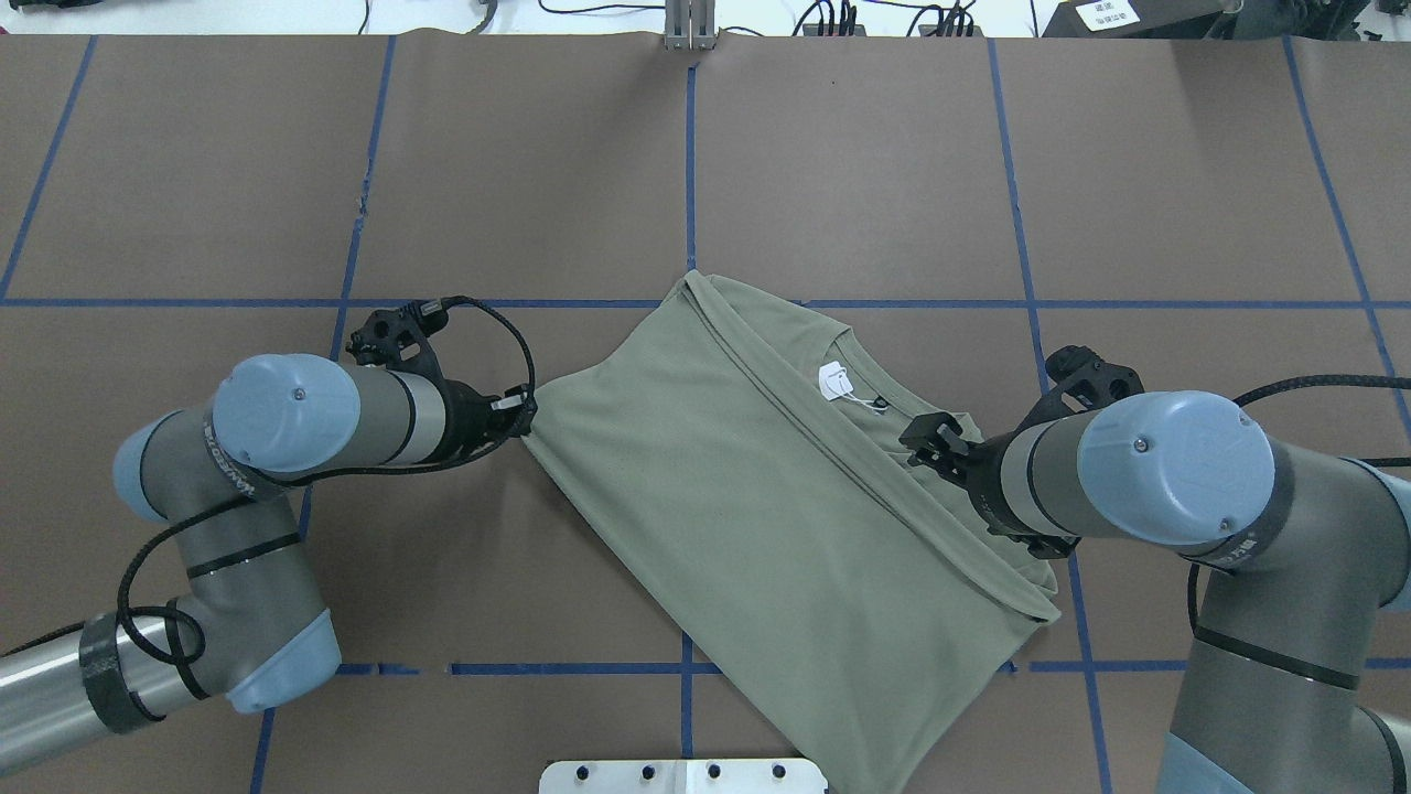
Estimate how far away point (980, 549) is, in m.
0.790
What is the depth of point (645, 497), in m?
0.800
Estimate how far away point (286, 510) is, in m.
0.560
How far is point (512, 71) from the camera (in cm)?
102.2
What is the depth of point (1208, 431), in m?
0.371
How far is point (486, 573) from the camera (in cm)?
78.9
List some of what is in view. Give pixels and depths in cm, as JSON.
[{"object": "aluminium frame post", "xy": [689, 24], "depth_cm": 99.1}, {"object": "black labelled box", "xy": [1095, 19], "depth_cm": 109.9}]
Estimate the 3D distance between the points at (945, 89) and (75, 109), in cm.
112.2
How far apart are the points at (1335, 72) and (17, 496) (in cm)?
166.3
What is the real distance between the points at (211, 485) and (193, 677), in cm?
12.6
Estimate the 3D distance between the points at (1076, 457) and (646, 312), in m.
0.559
